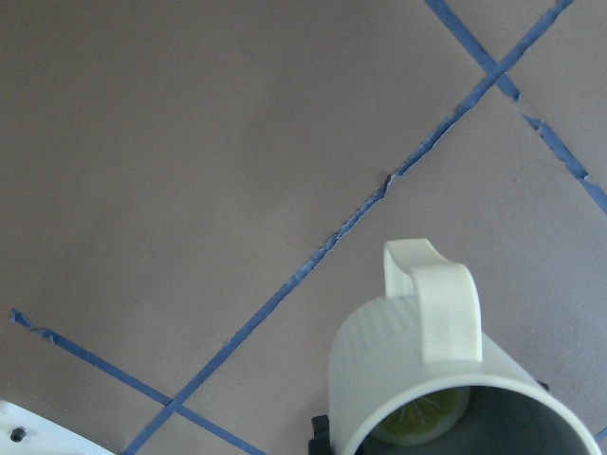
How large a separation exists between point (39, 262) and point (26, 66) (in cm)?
14.6

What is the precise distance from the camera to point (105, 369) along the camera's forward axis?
1.266 ft

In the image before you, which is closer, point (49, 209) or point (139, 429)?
point (49, 209)

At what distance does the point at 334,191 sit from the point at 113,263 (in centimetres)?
18.6

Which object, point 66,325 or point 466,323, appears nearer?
point 466,323

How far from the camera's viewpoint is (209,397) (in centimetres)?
40.6

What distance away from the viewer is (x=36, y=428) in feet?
1.237

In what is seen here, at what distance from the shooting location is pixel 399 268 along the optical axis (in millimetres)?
179

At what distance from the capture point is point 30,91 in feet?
1.001

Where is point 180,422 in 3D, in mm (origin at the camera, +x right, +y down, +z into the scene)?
(-115, 180, 413)

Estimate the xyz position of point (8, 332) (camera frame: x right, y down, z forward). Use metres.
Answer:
(-0.246, 0.085, 0.365)

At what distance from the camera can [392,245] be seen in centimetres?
20.3

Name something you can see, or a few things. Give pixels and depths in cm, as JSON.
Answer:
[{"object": "handle", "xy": [432, 302], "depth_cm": 16.0}]

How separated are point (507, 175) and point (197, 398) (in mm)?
335

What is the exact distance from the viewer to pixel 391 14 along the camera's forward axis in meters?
0.311

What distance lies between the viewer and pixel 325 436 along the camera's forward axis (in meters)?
0.171

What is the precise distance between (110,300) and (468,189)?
0.308 meters

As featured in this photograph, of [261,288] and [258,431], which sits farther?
[258,431]
